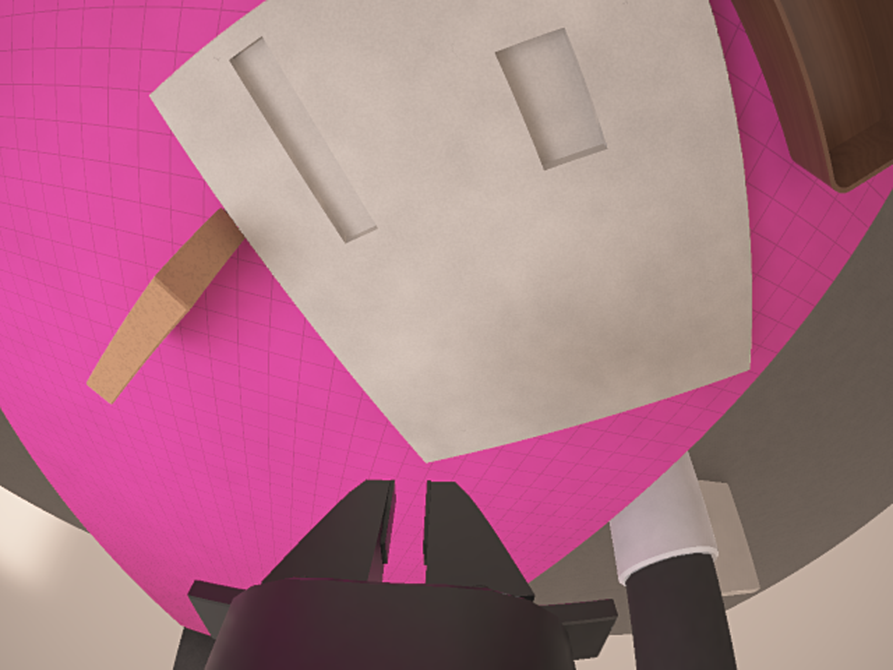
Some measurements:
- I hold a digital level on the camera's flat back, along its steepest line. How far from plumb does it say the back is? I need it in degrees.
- 50 degrees
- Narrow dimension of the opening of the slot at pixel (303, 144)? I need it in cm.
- 1.3 cm
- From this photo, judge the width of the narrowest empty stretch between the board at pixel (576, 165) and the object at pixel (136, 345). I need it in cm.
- 0.7 cm
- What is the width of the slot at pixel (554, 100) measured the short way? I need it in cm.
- 2.0 cm
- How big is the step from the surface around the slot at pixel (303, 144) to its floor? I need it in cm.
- 0.4 cm
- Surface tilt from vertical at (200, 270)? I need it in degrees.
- 0 degrees
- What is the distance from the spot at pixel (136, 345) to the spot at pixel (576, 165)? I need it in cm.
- 15.4 cm
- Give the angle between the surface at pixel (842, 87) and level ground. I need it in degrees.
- 0 degrees
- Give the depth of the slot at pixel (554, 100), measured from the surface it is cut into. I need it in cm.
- 0.5 cm
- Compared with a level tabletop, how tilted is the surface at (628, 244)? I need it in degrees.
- 0 degrees
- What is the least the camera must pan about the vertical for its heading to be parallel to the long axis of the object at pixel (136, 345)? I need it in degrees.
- 49 degrees
